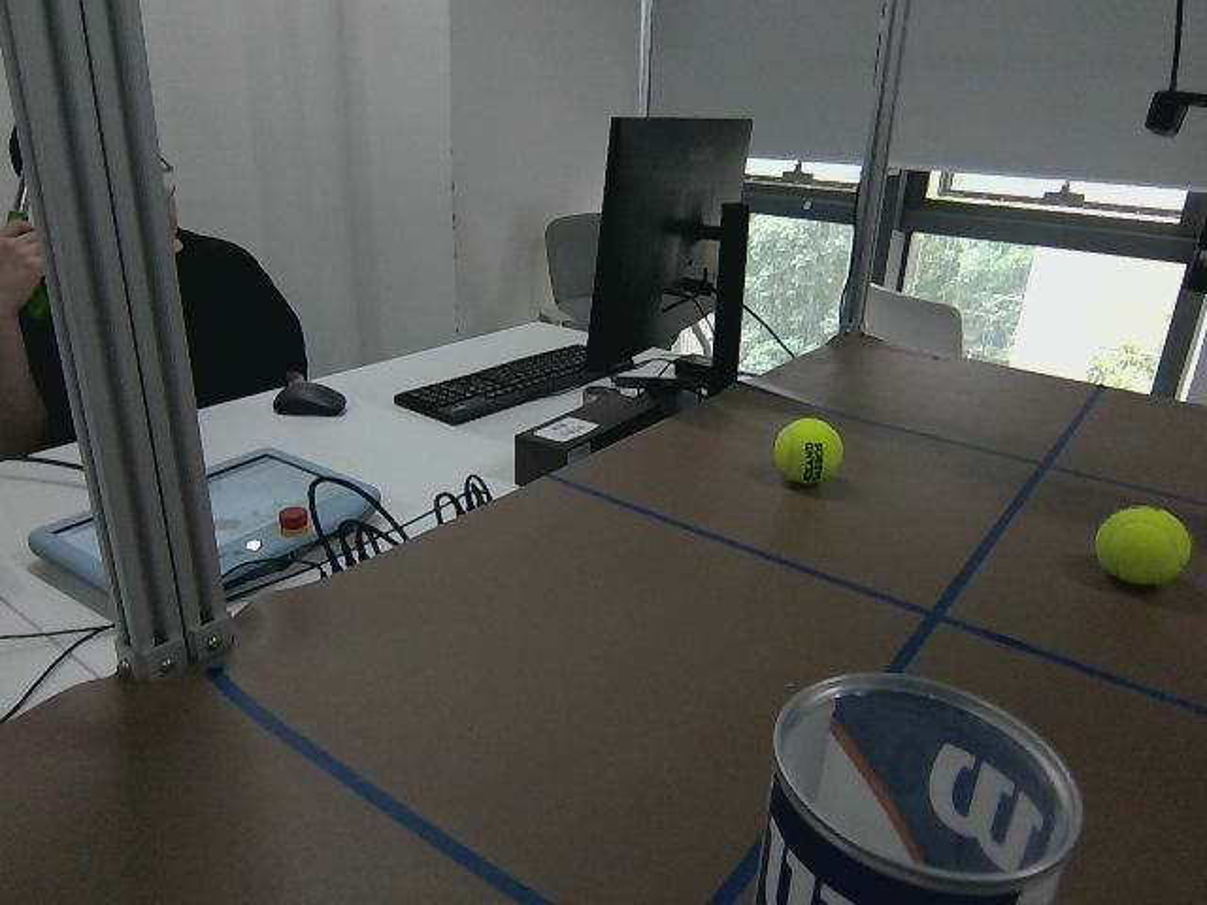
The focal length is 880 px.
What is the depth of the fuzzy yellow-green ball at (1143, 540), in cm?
73.5
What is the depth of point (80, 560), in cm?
86.2
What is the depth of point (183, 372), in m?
0.529
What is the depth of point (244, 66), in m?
2.526
